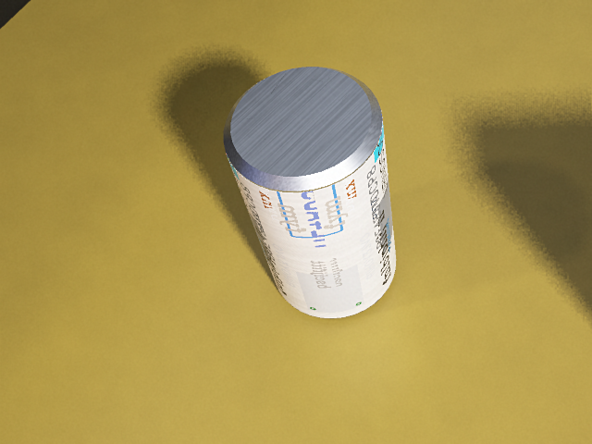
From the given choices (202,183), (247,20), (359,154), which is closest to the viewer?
(359,154)

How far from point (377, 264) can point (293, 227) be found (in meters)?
0.063

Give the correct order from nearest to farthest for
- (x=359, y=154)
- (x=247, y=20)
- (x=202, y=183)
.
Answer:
1. (x=359, y=154)
2. (x=202, y=183)
3. (x=247, y=20)

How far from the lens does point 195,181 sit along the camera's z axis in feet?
1.481

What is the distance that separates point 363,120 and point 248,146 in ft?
0.155

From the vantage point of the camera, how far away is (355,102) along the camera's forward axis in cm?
30.3

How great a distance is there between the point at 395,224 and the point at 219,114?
0.464 ft

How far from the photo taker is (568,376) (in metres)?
0.352

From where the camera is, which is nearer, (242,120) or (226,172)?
(242,120)

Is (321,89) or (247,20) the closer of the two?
(321,89)

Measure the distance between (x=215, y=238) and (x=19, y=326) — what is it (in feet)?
0.390

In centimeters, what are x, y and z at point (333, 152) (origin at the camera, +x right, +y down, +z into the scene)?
(1.5, -2.7, 29.1)

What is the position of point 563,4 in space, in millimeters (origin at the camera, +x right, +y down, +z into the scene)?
(173, -141, 483)

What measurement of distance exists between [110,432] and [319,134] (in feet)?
0.620

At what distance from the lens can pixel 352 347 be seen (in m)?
0.377

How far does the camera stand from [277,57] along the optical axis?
0.498m

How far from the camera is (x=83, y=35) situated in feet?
1.778

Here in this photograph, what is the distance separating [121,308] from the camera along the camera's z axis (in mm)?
411

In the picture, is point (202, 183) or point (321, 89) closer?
point (321, 89)

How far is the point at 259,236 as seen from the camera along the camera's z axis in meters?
0.346

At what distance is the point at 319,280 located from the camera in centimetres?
34.9

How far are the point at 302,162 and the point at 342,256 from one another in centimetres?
6.0

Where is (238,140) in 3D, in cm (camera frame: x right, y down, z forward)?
(-2.3, -3.3, 30.2)
